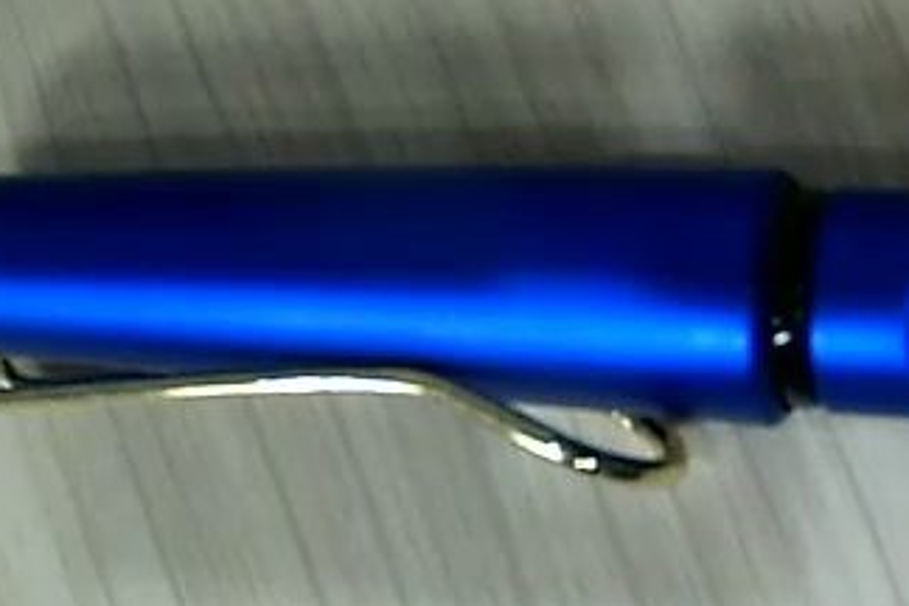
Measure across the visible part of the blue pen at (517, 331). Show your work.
Actual size ≈ 1.5 cm
Endpoints: (517, 169), (517, 441)
Apparent size = 441 − 169 = 272 px
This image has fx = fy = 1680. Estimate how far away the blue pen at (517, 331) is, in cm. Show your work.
Distance from the camera = focal length × actual size ÷ apparent size = 1680 × 1.5 ÷ 272 = 9.3 cm
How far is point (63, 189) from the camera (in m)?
0.105
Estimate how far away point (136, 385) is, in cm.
10.5
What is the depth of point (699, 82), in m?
0.091
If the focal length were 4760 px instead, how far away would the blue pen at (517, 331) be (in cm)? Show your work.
Distance from the camera = focal length × actual size ÷ apparent size = 4760 × 1.5 ÷ 272 = 26.2 cm
